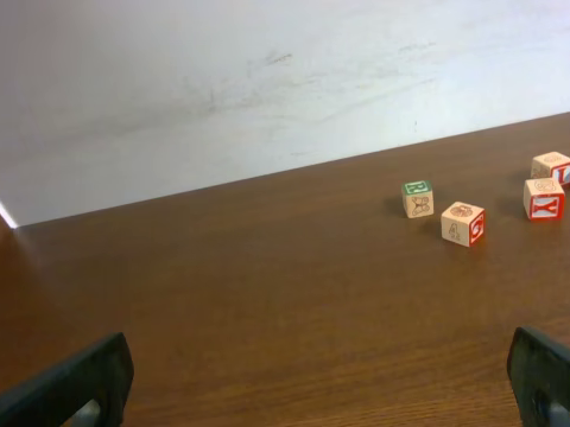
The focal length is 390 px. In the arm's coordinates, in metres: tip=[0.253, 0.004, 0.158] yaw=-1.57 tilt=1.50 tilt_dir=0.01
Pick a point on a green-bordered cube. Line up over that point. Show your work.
Green-bordered cube: at (418, 198)
Spot straight below the gripper: below the image
Gap right in the image ~ 0.078 m
Gap up in the image ~ 0.311 m
Image right, in the arm's axes = (cos(yaw), sin(yaw)) = (cos(-1.57), sin(-1.57)) = (0.001, -1.000)
Image up, in the arm's axes = (-sin(yaw), cos(yaw)) = (1.000, 0.001)
Move = gap right * image right + gap up * image up = 0.078 * (0.001, -1.000) + 0.311 * (1.000, 0.001) = (0.311, -0.078) m
Target = tip + move = (0.253, 0.004) + (0.311, -0.078) = (0.564, -0.074) m
Distance to move = sqrt(0.311**2 + (-0.078)**2) = 0.321 m
Lined up already (within 0.02 m)? 0.321 >= 0.02, so no
